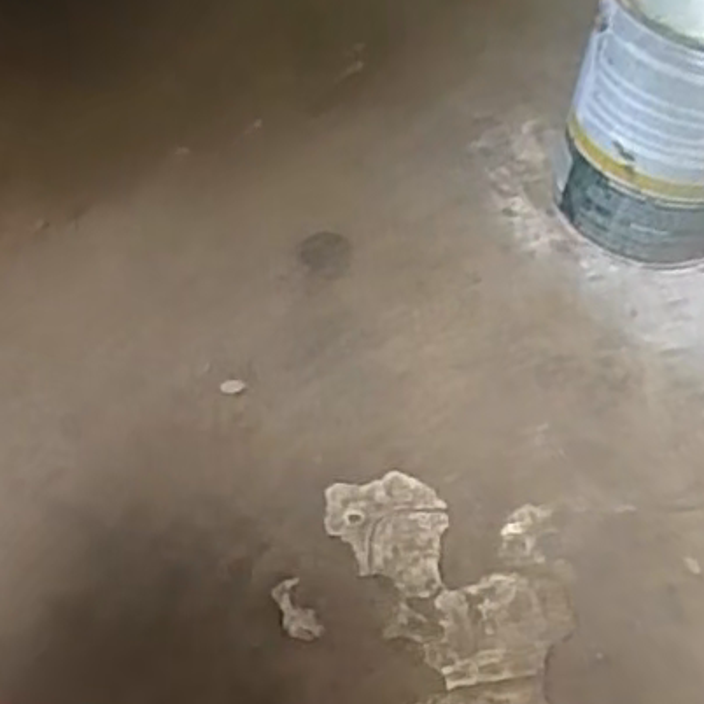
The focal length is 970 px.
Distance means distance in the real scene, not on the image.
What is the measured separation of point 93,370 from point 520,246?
0.362 m

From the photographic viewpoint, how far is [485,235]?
2.717 feet

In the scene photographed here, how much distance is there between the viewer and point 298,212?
32.51 inches

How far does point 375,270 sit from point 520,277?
0.391 ft

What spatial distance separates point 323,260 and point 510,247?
0.158 metres

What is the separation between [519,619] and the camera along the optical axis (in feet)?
1.994

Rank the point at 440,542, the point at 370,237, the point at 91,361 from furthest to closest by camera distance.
the point at 370,237, the point at 91,361, the point at 440,542

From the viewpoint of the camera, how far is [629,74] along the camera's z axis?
70.0 cm

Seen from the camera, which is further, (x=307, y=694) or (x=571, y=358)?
(x=571, y=358)

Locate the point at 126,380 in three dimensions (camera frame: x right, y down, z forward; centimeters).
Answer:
(-16.6, 2.1, 71.9)

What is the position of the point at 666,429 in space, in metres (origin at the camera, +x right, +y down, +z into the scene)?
(0.225, 0.056, 0.698)

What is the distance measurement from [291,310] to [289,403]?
0.096 m

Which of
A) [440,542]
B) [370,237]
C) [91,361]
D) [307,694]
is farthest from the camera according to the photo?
[370,237]

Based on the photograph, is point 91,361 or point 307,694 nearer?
point 307,694

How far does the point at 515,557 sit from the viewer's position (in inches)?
25.00

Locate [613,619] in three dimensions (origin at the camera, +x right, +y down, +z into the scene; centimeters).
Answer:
(16.5, 16.8, 61.5)

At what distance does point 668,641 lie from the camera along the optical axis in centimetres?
61.0

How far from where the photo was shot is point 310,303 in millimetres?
784

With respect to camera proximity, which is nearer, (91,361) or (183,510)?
(183,510)

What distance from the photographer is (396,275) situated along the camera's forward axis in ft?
2.624

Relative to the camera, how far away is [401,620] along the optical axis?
1.982 ft

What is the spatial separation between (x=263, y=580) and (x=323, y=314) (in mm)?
240

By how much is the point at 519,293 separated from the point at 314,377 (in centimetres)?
18.6
